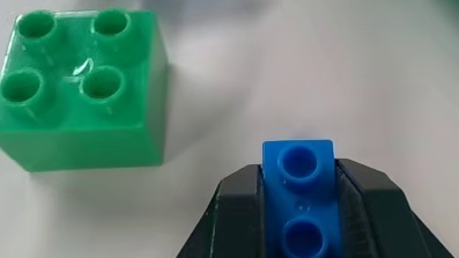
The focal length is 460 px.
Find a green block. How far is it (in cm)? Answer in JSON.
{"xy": [80, 97], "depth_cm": 9.6}
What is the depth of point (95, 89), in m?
0.097
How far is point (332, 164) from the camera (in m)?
0.096
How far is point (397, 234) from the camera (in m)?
0.069
